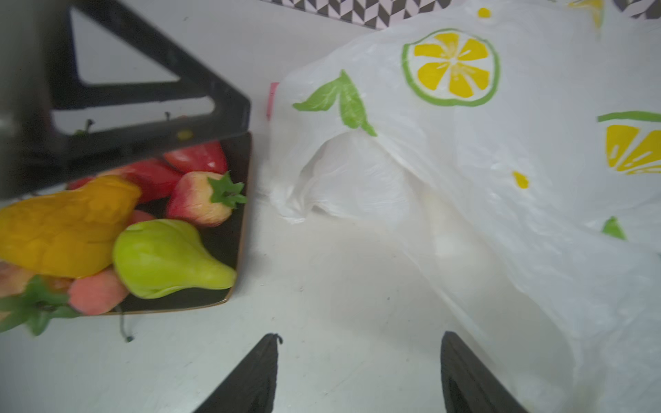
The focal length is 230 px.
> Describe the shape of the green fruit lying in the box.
Pear-shaped
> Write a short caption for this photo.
Box of fruit beside a crumpled plastic bag
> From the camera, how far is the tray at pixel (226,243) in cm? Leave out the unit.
25.0
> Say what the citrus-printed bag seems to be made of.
Thin, translucent plastic
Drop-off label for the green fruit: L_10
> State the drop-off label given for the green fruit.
The drop-off label for the green fruit is L_10.
